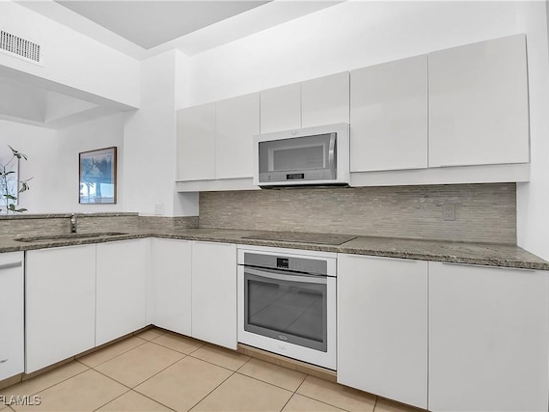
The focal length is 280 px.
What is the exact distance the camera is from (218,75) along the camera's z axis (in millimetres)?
2847

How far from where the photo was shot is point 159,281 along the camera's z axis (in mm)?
2440

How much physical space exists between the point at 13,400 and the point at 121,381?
54 centimetres

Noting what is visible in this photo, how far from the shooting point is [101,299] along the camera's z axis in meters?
2.13

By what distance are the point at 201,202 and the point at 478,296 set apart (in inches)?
101

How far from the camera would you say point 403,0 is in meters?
2.01

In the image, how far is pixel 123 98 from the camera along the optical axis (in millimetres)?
2940

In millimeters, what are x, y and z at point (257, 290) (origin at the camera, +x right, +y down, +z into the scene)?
(-122, 605, 1972)

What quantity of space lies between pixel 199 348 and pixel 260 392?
0.75m

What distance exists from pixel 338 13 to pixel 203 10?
1.10 metres

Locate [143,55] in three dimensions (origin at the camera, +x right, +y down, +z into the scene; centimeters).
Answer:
(-139, -160, 297)

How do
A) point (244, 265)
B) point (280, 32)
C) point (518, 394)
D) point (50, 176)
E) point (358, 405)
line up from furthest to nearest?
point (50, 176) > point (280, 32) > point (244, 265) > point (358, 405) > point (518, 394)

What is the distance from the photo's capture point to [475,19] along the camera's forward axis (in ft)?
5.93

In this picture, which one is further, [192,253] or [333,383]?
[192,253]

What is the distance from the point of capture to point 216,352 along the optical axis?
7.04 feet

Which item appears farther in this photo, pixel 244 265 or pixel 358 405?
pixel 244 265

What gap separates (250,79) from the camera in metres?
2.66

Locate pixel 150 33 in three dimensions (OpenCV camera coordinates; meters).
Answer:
(-1.13, -1.58, 2.55)

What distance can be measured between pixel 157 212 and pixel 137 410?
1.79 m

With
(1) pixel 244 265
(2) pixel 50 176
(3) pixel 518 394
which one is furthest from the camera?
(2) pixel 50 176

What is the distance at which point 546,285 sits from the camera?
117cm

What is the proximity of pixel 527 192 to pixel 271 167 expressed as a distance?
1.59m

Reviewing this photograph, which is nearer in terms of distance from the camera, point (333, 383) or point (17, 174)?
point (333, 383)
